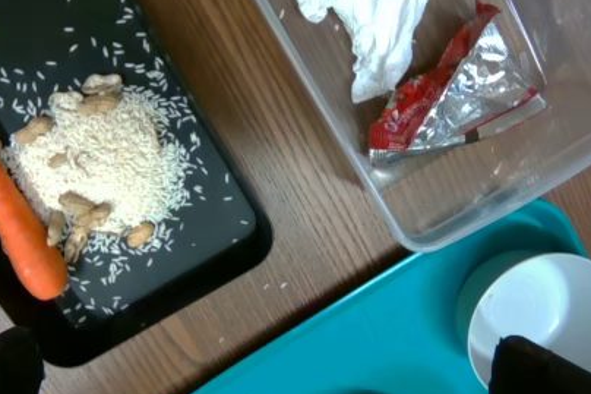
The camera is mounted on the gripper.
<question>On which side of the small cup at <547, 299>, left or right as the camera sees it, should a brace go so it doesn't tip when the gripper pushes it sideways?</question>
<answer>right</answer>
<question>From the camera's view, is it false that the small cup at <547, 299> is to the left of the gripper?</question>
<answer>yes</answer>
